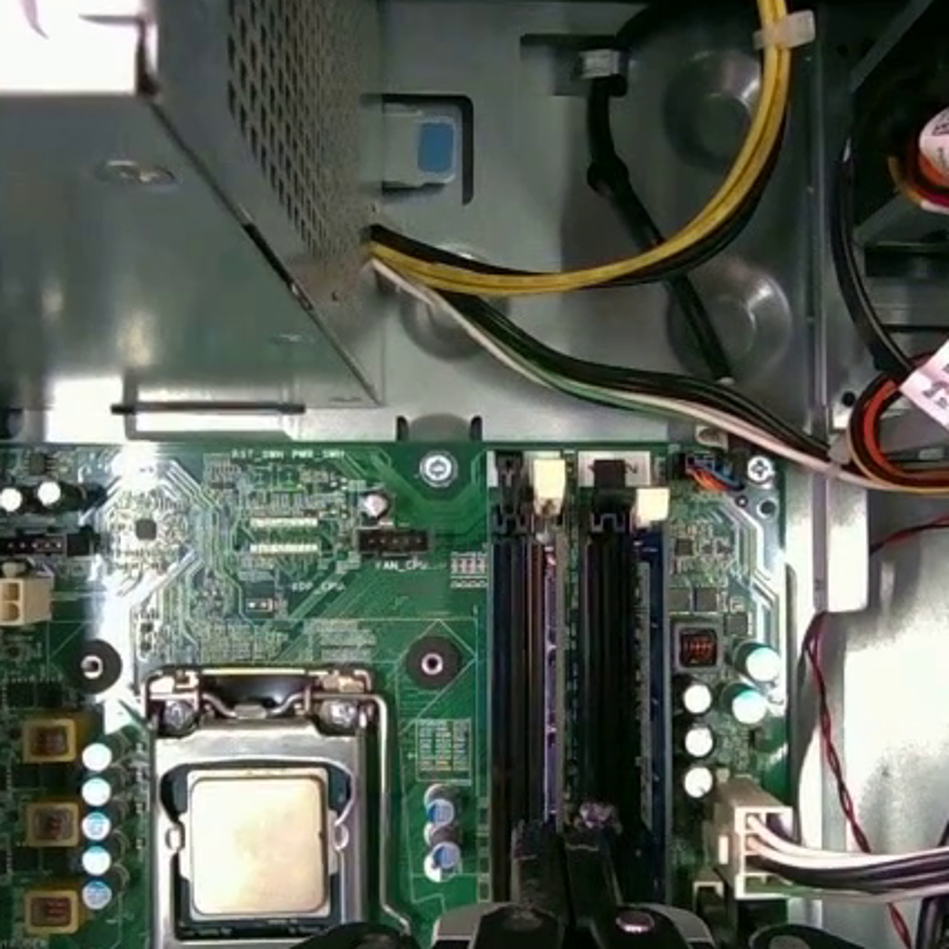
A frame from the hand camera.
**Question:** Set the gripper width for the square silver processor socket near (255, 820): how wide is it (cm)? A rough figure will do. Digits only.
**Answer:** 3

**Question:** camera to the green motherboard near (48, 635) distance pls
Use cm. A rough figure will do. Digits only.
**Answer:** 20

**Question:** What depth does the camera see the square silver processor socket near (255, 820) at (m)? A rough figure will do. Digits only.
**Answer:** 0.19

